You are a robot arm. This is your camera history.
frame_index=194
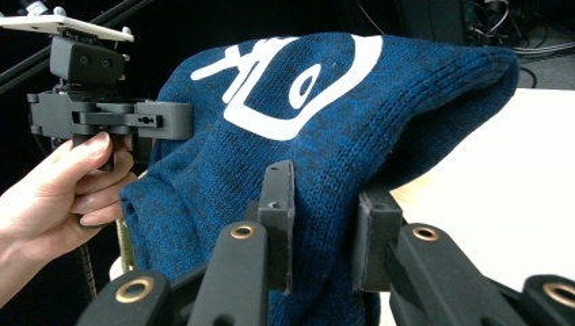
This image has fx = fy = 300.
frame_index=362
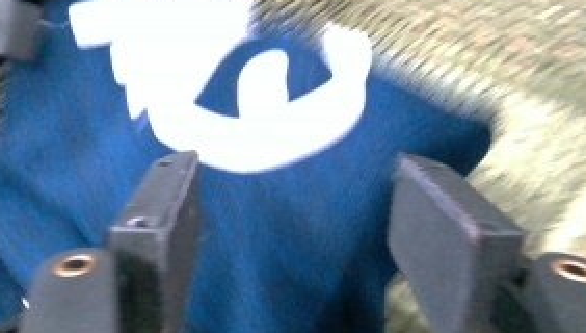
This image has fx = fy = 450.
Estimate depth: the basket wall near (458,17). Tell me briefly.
Around 31.7 cm.
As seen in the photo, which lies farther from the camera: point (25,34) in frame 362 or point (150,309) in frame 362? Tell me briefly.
Point (25,34) in frame 362.
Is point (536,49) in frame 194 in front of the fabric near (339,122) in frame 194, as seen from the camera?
no
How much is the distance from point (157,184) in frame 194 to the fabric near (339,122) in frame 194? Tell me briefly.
Somewhere around 13.9 cm.
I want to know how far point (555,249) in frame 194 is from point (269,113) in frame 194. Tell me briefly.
About 27.5 cm, straight-line.
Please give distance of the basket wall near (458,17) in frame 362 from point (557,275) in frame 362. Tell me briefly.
Roughly 28.6 cm in a straight line.
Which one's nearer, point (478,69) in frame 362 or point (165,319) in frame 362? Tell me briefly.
Pretty sure it's point (165,319) in frame 362.
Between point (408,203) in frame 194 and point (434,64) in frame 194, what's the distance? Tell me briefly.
Around 29.3 cm.
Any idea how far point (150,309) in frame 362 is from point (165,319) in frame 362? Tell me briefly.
My estimate is 0.4 cm.
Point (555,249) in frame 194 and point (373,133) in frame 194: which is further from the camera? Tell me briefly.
Farther: point (555,249) in frame 194
